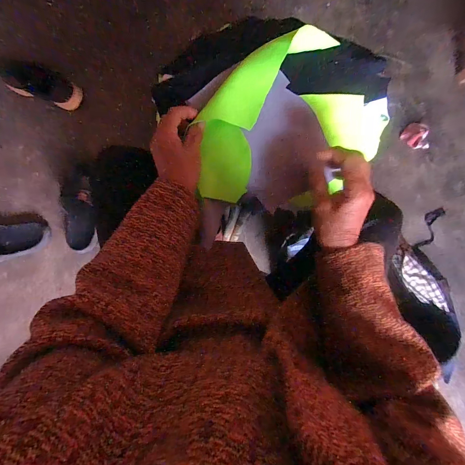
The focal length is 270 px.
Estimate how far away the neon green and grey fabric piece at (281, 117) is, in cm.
39.3
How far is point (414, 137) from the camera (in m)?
0.876
